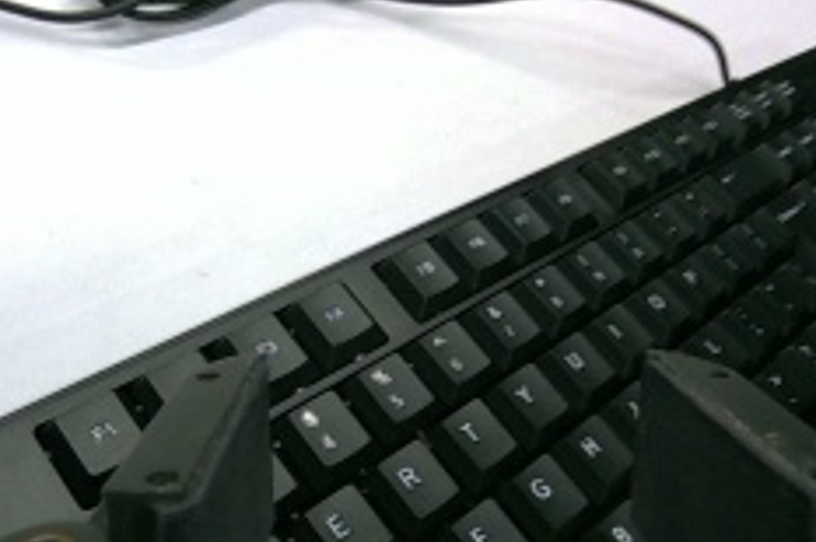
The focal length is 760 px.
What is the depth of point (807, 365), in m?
0.214
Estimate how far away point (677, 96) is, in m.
0.313
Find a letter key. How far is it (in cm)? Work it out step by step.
Pixel: (474, 428)
Edge pixels: (448, 464), (498, 420)
Span in pixels = √((498 − 448)² + (464 − 420)²) = 67 px
Real span ≈ 1.5 cm
Depth = focal length × real span / span in pixels = 760 × 1.5 / 67 = 17.0 cm
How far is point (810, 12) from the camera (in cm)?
40.0
